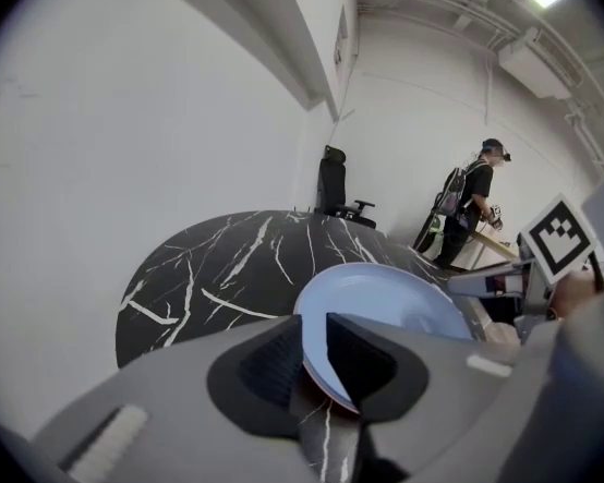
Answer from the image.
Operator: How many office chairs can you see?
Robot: One office chair.
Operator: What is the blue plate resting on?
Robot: The blue plate is on a black table with white marble-like veins.
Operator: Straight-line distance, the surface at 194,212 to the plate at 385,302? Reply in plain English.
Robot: About 51.7cm apart.
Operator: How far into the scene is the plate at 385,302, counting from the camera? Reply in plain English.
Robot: Maybe 22.9cm.
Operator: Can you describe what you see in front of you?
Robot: A gripper's dark fingers reach toward a light blue plate on a black marble-patterned table, with a black chair and a person wearing a cap and backpack in the white-walled room behind.
